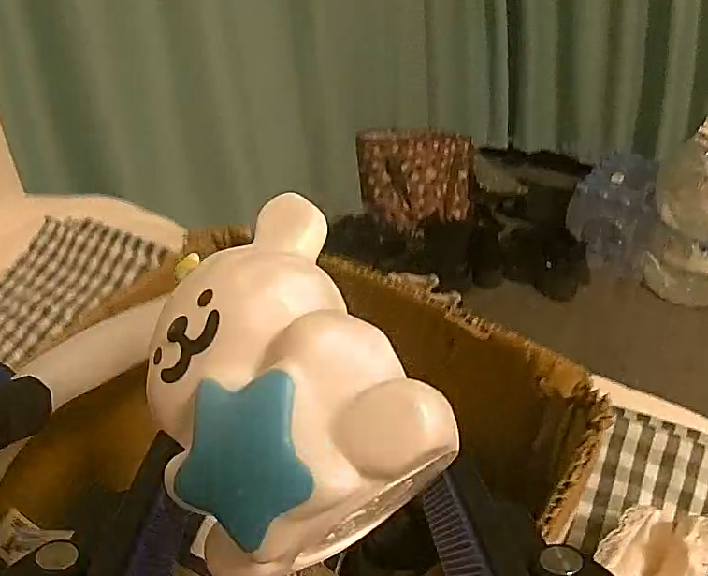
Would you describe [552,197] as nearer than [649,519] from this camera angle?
No

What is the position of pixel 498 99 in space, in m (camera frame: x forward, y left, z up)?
(1.845, -0.498, 0.635)

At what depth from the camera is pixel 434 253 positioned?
136.4 centimetres

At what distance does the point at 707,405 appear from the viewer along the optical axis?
1.054 meters

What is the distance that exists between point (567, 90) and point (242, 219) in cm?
125.5

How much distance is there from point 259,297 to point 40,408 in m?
0.116

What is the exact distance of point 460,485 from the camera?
0.301ft

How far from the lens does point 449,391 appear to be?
0.252m

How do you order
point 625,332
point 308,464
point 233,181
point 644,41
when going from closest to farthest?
point 308,464
point 233,181
point 625,332
point 644,41

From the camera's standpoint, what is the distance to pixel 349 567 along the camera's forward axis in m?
0.252

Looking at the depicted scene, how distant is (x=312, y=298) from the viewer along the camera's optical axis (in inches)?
3.76

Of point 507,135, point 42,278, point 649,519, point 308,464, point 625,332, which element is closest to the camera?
point 308,464

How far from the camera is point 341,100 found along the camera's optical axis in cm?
133.0

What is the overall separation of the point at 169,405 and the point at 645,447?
31.1 centimetres

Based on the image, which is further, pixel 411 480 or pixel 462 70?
pixel 462 70

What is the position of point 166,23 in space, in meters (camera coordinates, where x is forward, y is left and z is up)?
(0.821, 0.294, 0.425)

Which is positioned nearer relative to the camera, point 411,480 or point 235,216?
point 411,480

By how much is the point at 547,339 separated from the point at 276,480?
4.095ft

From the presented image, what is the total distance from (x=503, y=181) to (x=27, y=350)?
1.531m

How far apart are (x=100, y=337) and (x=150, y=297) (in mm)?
101

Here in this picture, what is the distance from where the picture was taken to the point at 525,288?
4.548ft

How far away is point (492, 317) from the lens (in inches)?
51.53

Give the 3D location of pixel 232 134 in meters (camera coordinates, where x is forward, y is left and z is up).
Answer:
(0.997, 0.216, 0.277)
